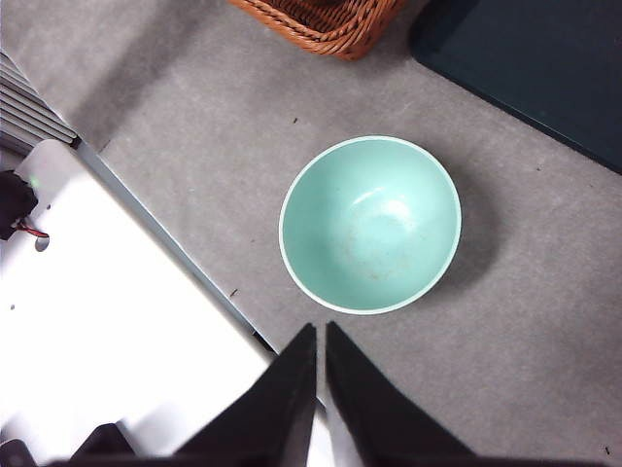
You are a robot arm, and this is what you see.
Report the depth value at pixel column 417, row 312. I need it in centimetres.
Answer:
roughly 31.3 cm
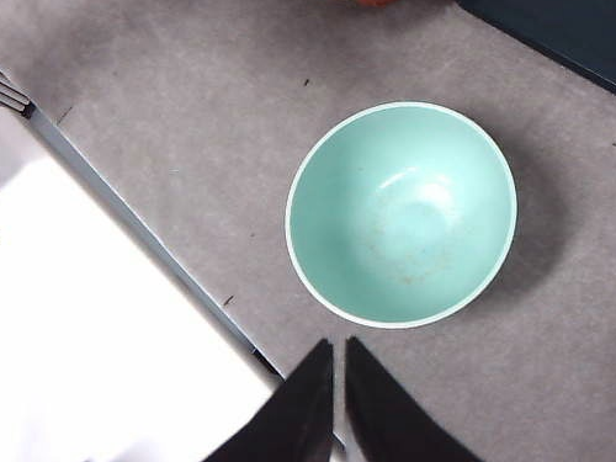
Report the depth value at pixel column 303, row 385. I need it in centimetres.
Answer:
roughly 9.9 cm
